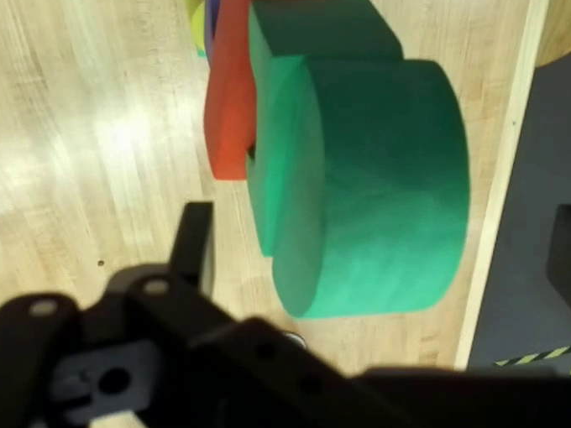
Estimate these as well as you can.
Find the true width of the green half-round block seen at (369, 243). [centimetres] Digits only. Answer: 4.9
